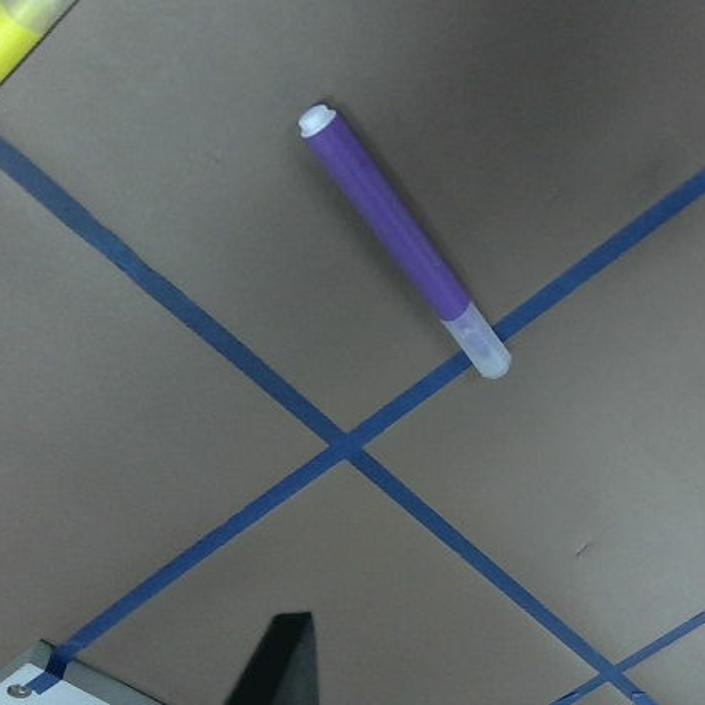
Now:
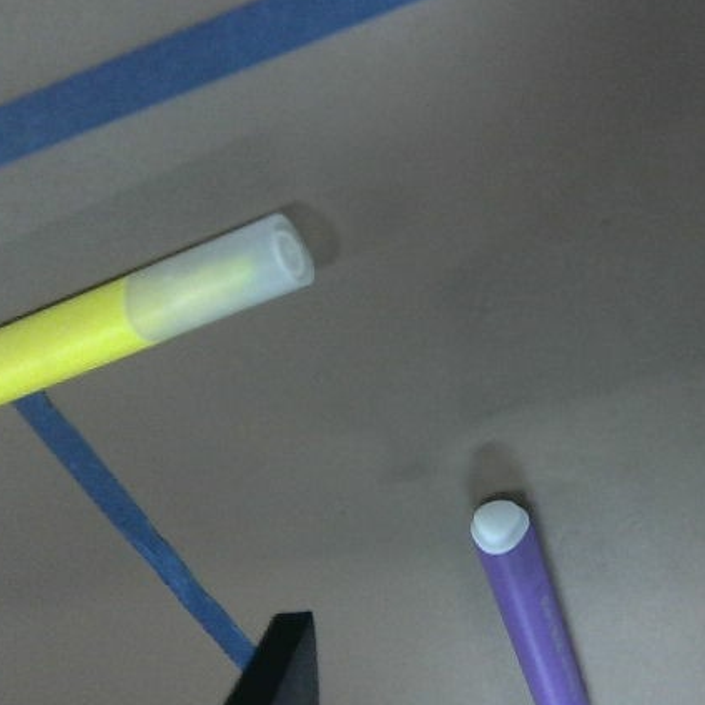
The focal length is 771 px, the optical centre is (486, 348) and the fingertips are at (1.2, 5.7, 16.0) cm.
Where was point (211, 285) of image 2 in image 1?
out of view
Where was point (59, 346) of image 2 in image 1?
out of view
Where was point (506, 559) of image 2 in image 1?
[322, 136]
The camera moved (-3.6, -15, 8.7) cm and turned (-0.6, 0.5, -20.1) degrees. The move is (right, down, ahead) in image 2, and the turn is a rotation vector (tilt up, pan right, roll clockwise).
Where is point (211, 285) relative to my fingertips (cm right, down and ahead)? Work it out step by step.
Same point in image 1: out of view, so can't triangulate
Depth ≈ 15.5 cm
Right of the camera = (x - centre x) · depth / focal length = (211 - 486) · 15.5 / 771 = -5.5 cm
Down from the camera = (y - centre y) · depth / focal length = (285 - 348) · 15.5 / 771 = -1.3 cm
Offset = (right, down, depth) - fingertips = (-5.5, -1.3, 15.5) - (1.2, 5.7, 16.0) = (-6.7, -7.0, -0.5) cm
Is that point where the fingertips would close? no
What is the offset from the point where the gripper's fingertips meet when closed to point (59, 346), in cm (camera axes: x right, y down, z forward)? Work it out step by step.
Same point in image 1: out of view, so can't triangulate
Depth ≈ 16.3 cm
Right of the camera = (x - centre x) · depth / focal length = (59 - 486) · 16.3 / 771 = -9.0 cm
Down from the camera = (y - centre y) · depth / focal length = (346 - 348) · 16.3 / 771 = 0.0 cm
Offset = (right, down, depth) - fingertips = (-9.0, 0.0, 16.3) - (1.2, 5.7, 16.0) = (-10.2, -5.7, 0.3) cm
Is that point where the fingertips would close? no
